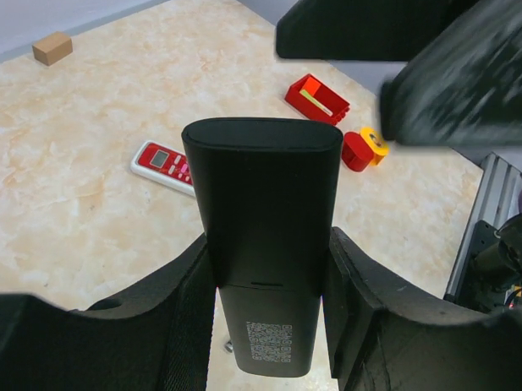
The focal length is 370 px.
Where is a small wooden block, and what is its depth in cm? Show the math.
Position in the image: (52, 46)
Opposite edges: (35, 57), (70, 39)
Size in the image = √((70 − 35)² + (57 − 39)²) = 39 px
Physical size ≈ 5.7 cm
Depth = focal length × physical size ÷ size in the image = 370 × 5.7 ÷ 39 = 54.1 cm
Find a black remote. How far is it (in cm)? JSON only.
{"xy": [264, 213], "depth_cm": 9.7}
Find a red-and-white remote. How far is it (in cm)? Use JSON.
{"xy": [162, 164], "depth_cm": 48.5}
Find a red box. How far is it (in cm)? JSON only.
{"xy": [317, 100], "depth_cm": 67.7}
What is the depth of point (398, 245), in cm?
55.2
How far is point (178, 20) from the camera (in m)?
0.700
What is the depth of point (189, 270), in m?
0.094
